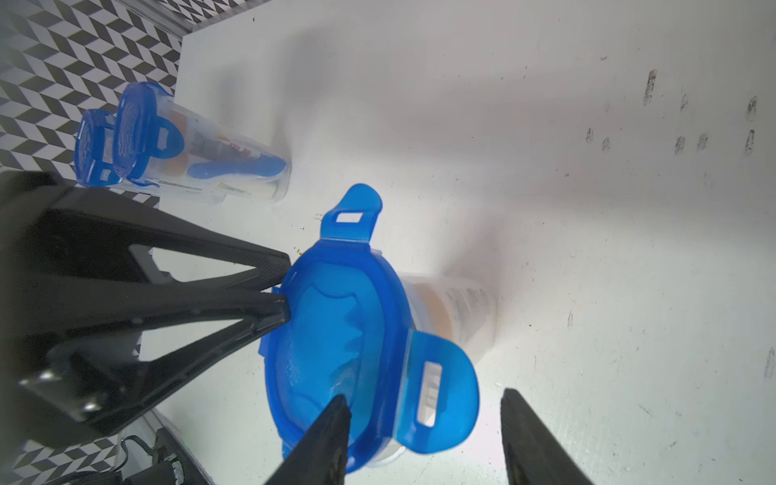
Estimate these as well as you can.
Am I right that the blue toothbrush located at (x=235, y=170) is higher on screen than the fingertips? Yes.
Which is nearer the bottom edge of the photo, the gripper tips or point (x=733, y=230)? The gripper tips.
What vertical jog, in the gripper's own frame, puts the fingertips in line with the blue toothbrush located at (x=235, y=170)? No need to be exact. Up 3 cm.
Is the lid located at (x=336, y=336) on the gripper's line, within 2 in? yes
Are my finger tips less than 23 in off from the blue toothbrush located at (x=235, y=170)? yes
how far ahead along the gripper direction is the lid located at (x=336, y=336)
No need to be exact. 3 cm.
